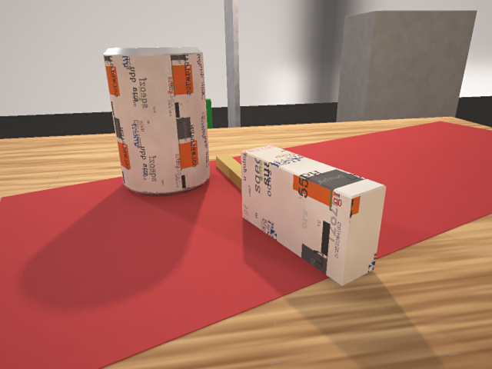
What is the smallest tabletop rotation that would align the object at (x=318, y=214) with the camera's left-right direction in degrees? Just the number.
57
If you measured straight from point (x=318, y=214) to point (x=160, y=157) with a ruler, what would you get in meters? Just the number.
0.138
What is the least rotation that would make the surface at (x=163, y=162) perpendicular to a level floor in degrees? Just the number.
0
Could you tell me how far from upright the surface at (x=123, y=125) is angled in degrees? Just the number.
0
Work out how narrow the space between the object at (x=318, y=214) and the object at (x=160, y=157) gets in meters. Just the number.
0.061
